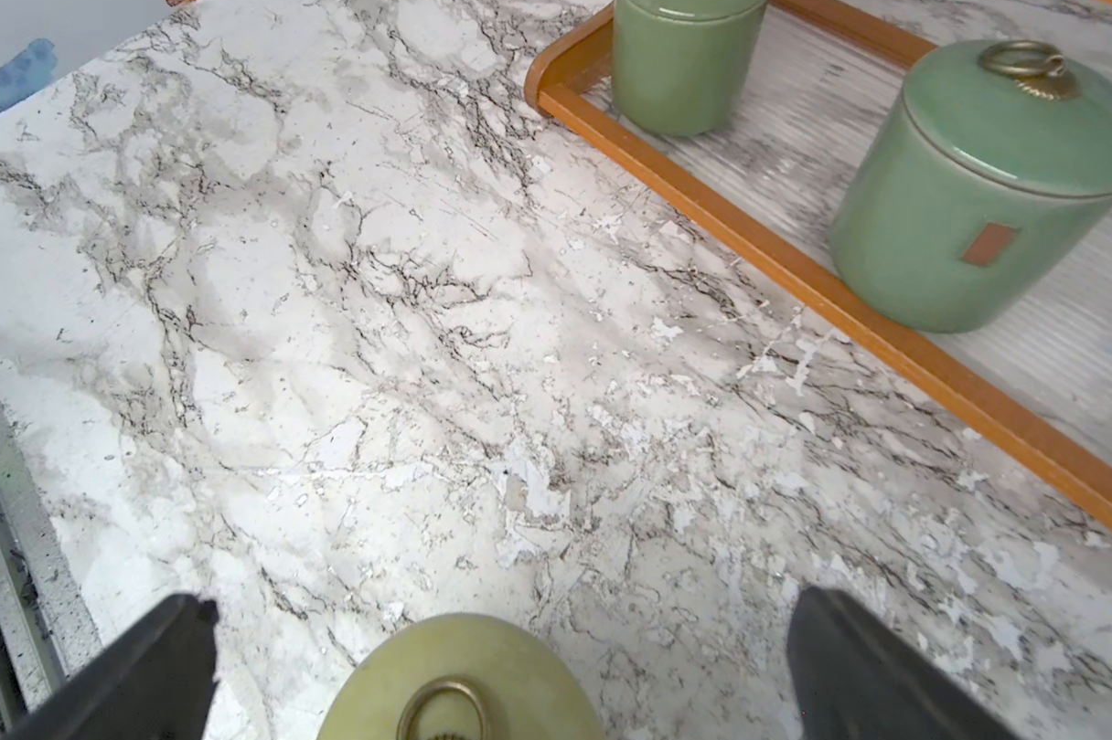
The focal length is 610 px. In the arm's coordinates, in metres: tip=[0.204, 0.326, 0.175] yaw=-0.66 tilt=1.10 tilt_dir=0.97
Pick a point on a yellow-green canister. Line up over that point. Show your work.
Yellow-green canister: pixel (459, 734)
Going straight down, the gripper lands at: (523, 686)
Error right in the picture ~ -0.015 m
Error up in the picture ~ -0.009 m
Picture right, in the arm's axes = (cos(yaw), sin(yaw)) = (cos(-0.66), sin(-0.66)) = (0.790, -0.613)
Picture up, in the arm's axes = (-sin(yaw), cos(yaw)) = (0.613, 0.790)
Move = error right * picture right + error up * picture up = -0.015 * (0.790, -0.613) + (-0.009) * (0.613, 0.790) = (-0.017, 0.002) m
New position = tip + move = (0.204, 0.326) + (-0.017, 0.002) = (0.187, 0.328) m
Length of the move = sqrt((-0.017)**2 + 0.002**2) = 0.017 m
Already lined up (within 0.02 m)? 0.017 < 0.02, so yes
